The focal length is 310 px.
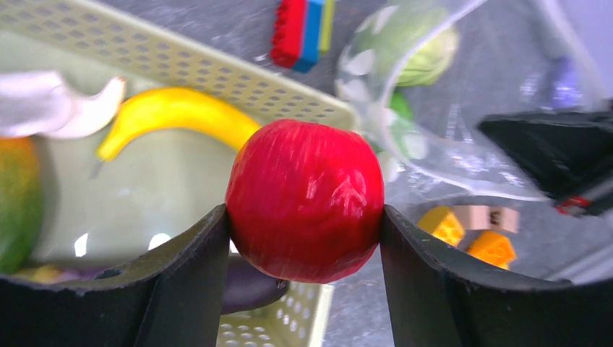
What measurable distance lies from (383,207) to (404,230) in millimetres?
29

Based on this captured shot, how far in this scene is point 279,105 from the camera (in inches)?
10.79

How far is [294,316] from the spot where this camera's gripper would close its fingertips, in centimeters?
14.6

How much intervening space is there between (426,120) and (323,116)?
0.190 metres

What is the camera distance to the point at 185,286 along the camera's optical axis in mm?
84

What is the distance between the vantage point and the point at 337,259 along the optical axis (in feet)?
0.407

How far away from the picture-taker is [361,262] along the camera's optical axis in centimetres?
13.3

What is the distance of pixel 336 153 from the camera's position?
12.3 centimetres

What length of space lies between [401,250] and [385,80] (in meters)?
0.137

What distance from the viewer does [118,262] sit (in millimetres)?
252

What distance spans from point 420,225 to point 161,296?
349mm

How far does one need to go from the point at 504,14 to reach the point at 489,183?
1.250 ft

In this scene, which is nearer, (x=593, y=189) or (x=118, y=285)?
(x=118, y=285)

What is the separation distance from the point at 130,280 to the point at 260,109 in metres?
0.240

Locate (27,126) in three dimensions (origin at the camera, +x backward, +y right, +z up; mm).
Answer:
(-188, -173, 29)

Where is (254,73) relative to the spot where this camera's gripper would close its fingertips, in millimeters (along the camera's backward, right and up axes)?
(-80, -40, 93)

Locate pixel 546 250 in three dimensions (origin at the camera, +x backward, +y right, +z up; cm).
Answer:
(-48.7, 36.9, -12.0)

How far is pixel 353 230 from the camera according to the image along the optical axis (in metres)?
0.122

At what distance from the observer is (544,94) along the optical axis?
521mm

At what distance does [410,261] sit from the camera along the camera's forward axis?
0.319 ft

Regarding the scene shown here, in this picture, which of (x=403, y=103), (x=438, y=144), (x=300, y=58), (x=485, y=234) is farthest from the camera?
(x=485, y=234)

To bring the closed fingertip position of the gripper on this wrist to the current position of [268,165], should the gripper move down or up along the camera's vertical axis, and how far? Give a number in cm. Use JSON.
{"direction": "up", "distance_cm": 2.2}

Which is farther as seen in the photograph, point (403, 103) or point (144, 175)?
point (403, 103)

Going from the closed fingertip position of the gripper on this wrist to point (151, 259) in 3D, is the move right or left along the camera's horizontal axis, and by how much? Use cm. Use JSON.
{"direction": "left", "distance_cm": 4.2}

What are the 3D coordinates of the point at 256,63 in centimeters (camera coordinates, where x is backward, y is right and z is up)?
(-31.9, -5.6, 11.3)

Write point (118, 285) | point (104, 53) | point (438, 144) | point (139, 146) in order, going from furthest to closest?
1. point (438, 144)
2. point (139, 146)
3. point (104, 53)
4. point (118, 285)
